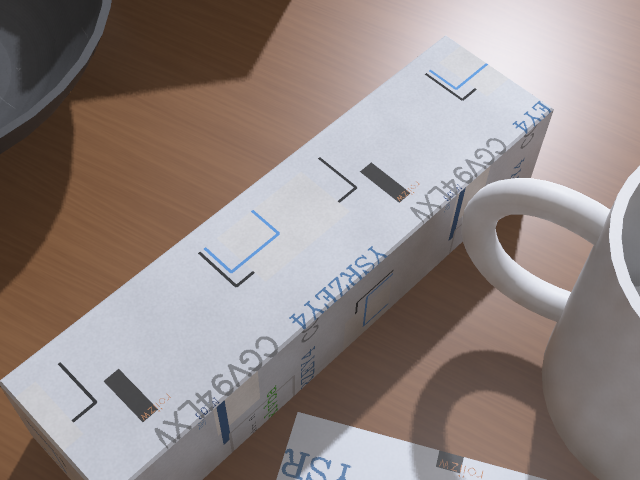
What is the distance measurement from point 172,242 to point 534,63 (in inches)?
6.13

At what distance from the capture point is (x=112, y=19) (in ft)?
1.233

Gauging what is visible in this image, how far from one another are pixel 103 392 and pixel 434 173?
0.116 meters

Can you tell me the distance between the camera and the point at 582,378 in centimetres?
25.8

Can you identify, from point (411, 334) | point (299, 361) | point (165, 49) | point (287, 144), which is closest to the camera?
point (299, 361)

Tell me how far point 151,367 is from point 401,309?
0.091 metres

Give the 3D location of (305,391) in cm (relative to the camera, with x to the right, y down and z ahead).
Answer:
(-0.4, 4.6, 29.2)

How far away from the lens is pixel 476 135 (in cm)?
29.7

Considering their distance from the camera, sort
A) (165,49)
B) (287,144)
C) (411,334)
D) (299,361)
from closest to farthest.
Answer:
(299,361)
(411,334)
(287,144)
(165,49)

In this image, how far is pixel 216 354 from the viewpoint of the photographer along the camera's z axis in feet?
0.835

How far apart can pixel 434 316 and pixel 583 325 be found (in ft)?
0.210

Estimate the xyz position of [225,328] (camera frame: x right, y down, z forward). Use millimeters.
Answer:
(-26, 24, 259)

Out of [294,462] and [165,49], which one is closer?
[294,462]

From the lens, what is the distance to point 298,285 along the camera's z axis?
0.266 meters

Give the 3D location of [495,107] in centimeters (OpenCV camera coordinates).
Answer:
(5.6, -4.2, 30.3)

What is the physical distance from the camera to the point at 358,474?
27.8cm

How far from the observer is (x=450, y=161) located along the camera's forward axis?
0.954ft

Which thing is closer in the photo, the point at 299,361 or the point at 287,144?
the point at 299,361

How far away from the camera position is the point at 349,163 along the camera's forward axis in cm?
29.0

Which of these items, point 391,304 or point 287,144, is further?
point 287,144

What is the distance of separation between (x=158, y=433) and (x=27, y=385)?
38mm

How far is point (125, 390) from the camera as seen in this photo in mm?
249
